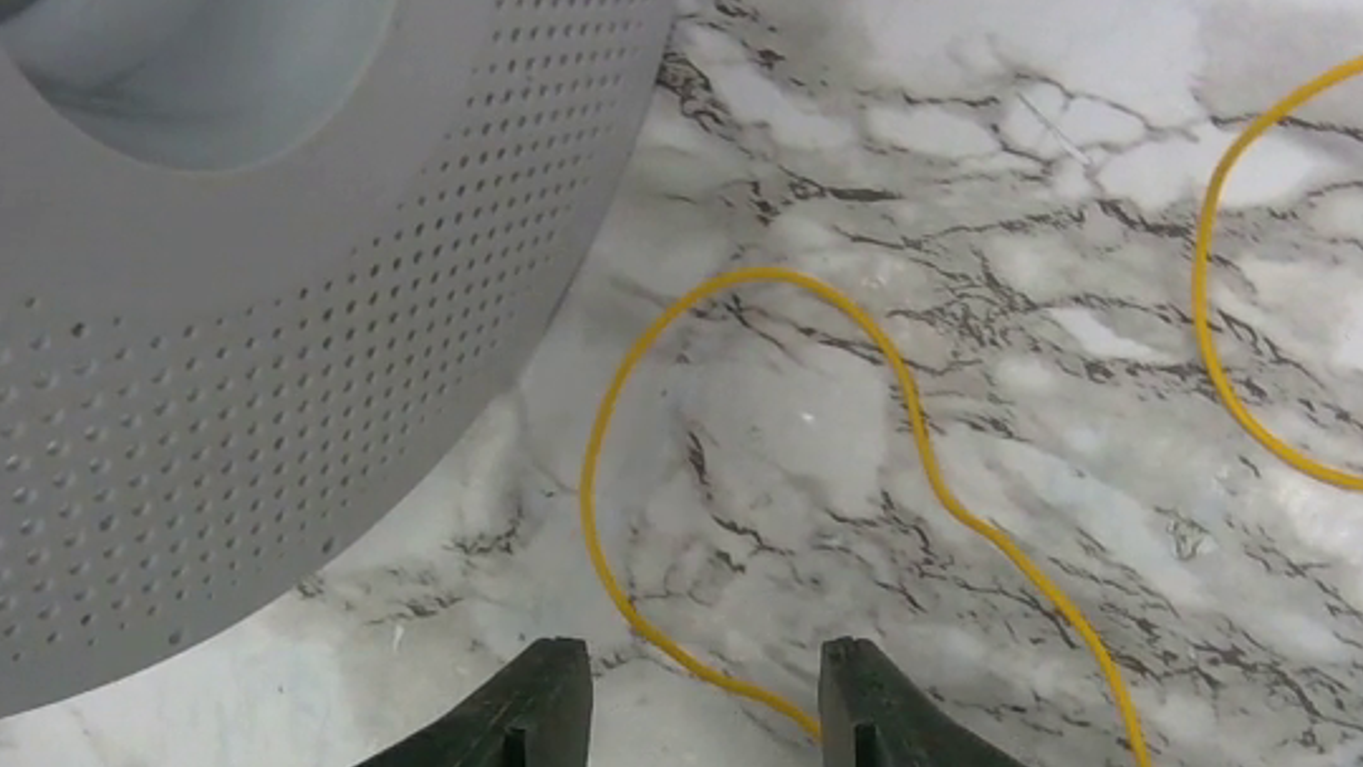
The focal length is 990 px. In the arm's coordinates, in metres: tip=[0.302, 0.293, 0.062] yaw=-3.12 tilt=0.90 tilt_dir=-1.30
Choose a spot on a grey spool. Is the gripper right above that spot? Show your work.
Grey spool: at (251, 251)
Spot straight below the gripper: (783, 632)
Offset right in the image ≈ -0.048 m
Offset up in the image ≈ 0.057 m
Image right, in the arm's axes = (cos(yaw), sin(yaw)) = (cos(-3.12), sin(-3.12)) = (-1.000, -0.022)
Image up, in the arm's axes = (-sin(yaw), cos(yaw)) = (0.022, -1.000)
Move = offset right × image right + offset up × image up = -0.048 × (-1.000, -0.022) + 0.057 × (0.022, -1.000) = (0.049, -0.056) m
Target = tip + move = (0.302, 0.293) + (0.049, -0.056) = (0.351, 0.237) m
Distance to move = √(0.049² + (-0.056)²) = 0.074 m
Lined up (within 0.02 m)? 0.074 ≥ 0.02, so no
